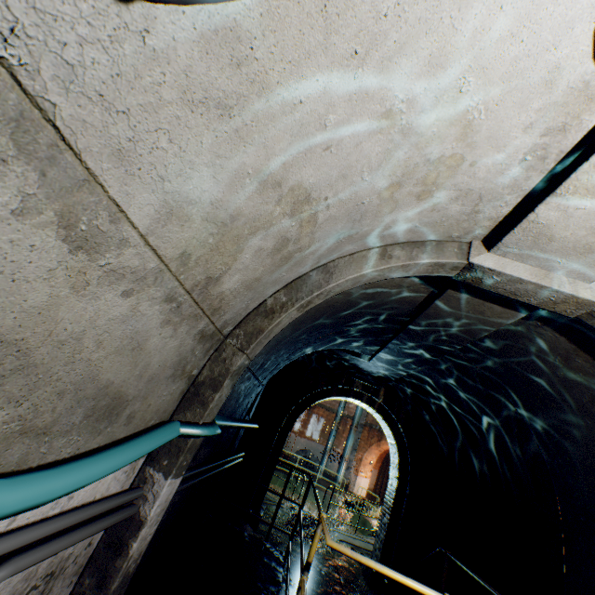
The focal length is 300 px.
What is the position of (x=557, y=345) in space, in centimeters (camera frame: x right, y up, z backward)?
(286, -53, -328)

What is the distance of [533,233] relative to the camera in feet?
7.29

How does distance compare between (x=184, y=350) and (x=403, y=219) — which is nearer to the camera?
(x=184, y=350)

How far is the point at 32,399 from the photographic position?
0.98 meters

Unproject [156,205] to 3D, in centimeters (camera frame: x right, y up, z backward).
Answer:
(-50, 32, -105)

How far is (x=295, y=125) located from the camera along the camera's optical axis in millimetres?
1245

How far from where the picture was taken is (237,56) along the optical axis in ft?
2.97

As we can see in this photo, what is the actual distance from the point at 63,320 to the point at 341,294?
279 centimetres

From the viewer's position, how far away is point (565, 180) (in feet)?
5.95

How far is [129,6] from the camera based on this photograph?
0.66 m

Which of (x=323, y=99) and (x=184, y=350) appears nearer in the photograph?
(x=323, y=99)

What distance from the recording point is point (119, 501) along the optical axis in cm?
163

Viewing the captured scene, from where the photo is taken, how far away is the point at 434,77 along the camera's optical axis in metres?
1.34

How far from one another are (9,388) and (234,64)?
1198 mm

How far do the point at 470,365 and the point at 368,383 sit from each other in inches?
169

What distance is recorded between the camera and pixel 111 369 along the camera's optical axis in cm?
129

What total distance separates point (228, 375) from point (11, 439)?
1.29 metres

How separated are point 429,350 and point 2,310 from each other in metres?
5.11

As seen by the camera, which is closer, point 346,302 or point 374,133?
point 374,133

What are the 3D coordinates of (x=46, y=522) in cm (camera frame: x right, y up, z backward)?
(-99, -89, -117)

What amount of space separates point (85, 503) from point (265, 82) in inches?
82.5

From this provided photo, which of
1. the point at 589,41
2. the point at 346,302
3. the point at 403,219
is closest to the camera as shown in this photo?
the point at 589,41

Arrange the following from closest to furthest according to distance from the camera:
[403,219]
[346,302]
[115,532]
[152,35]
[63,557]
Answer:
[152,35]
[63,557]
[115,532]
[403,219]
[346,302]
